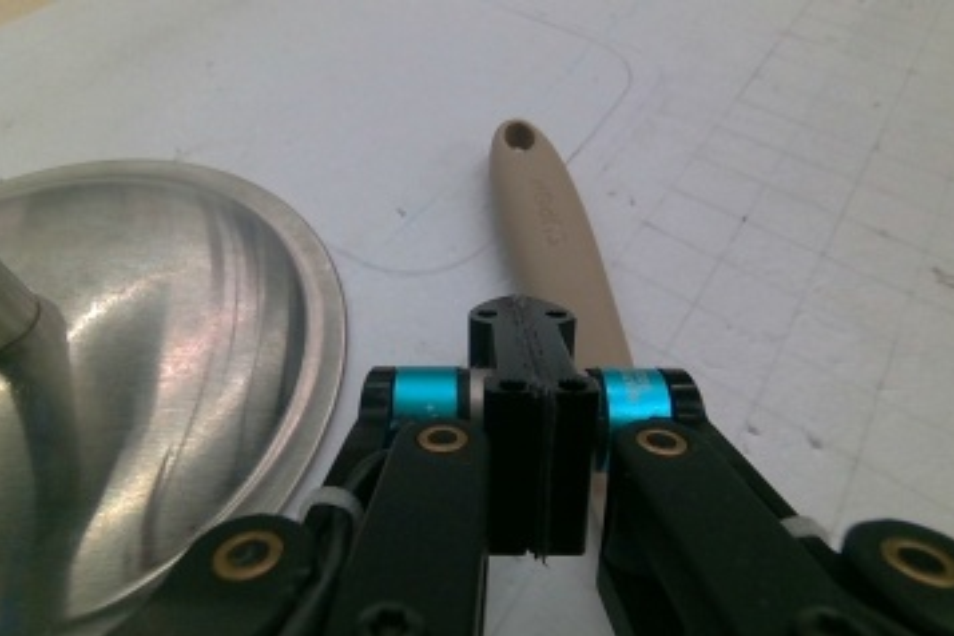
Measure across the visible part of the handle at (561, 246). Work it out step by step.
True size ≈ 2.3 cm
Endpoints: (514, 262), (592, 236)
Size in pixels = √((592 − 514)² + (262 − 236)²) = 82 px
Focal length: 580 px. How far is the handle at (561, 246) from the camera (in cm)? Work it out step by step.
Depth = focal length × true size ÷ size in pixels = 580 × 2.3 ÷ 82 = 16.3 cm
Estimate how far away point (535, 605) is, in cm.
11.3
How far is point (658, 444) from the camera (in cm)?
6.8
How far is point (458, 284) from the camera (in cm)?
15.9
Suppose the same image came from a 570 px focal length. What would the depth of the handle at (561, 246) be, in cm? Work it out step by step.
Depth = focal length × true size ÷ size in pixels = 570 × 2.3 ÷ 82 = 16.0 cm
